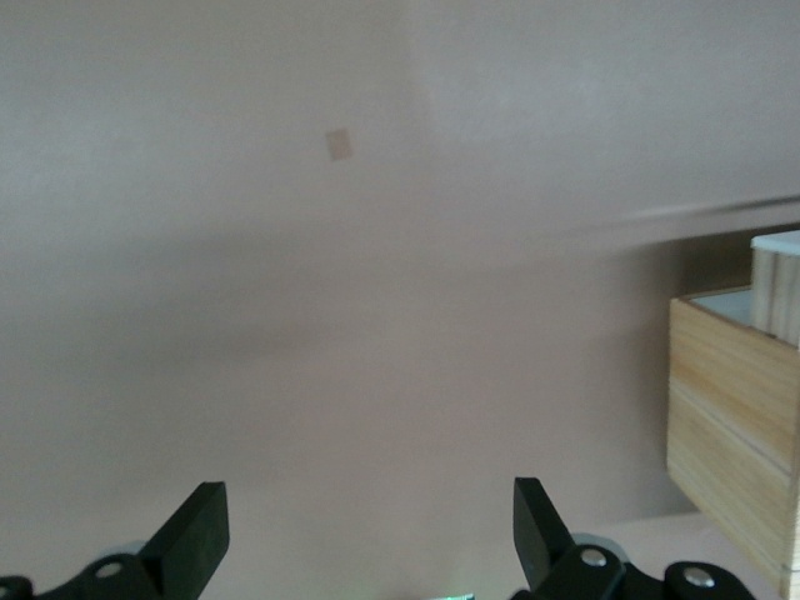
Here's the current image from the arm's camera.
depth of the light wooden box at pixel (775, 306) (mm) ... 436
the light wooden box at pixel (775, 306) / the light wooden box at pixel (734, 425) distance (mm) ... 137
